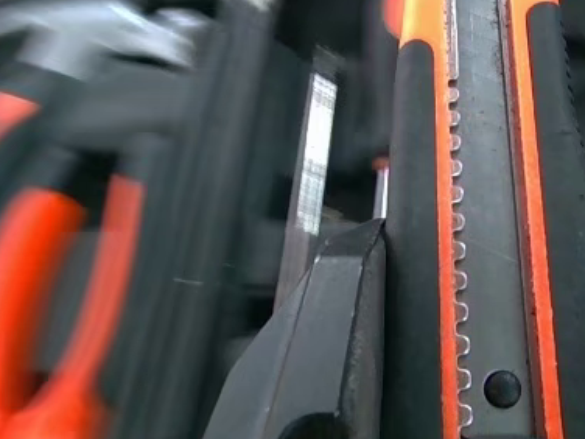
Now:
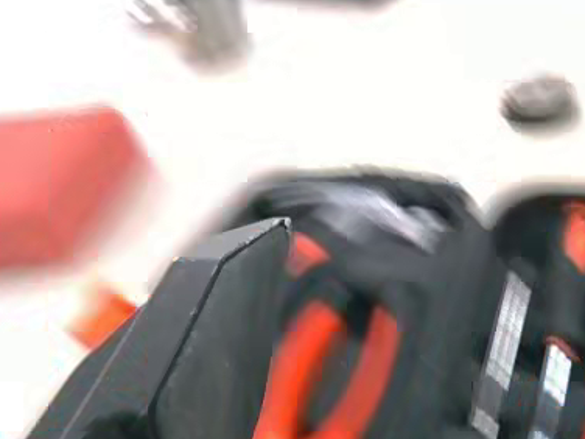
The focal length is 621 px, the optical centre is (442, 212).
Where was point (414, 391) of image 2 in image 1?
[171, 292]
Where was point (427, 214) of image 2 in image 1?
[179, 12]
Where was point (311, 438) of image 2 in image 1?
[37, 396]
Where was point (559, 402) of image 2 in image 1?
hidden
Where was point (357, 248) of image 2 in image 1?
[81, 88]
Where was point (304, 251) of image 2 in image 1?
[0, 111]
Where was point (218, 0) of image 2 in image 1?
out of view
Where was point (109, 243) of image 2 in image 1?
out of view
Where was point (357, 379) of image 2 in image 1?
[95, 288]
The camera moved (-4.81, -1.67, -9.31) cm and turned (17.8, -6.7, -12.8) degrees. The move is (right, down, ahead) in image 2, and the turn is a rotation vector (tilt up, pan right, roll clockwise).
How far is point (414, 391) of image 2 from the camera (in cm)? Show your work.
Same point in image 1: (171, 292)
Lens distortion: small
With the camera's turn undone = (171, 292) rotated by (-17.8, 6.7, 12.8) degrees = (204, 434)
Shift in x = 204 - 414 = -210 px
Pixels from centre = 204 - 442 = -238 px
Depth = (focal length × move right - pixels from centre × move ahead) / shift = (621 × (-4.81) - (-238) × (-9.31)) / (-210) = (-2987.01 - 2215.78) / (-210) = -5202.79 / (-210) = 24.8 cm
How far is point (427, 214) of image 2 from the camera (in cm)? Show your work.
Same point in image 1: (179, 12)
Lens distortion: small
With the camera's turn undone = (179, 12) rotated by (-17.8, 6.7, 12.8) degrees = (298, 174)
Shift in x = 298 - 427 = -129 px
Pixels from centre = 298 - 442 = -144 px
Depth = (focal length × move right - pixels from centre × move ahead) / shift = (621 × (-4.81) - (-144) × (-9.31)) / (-129) = (-2987.01 - 1340.64) / (-129) = -4327.65 / (-129) = 33.5 cm
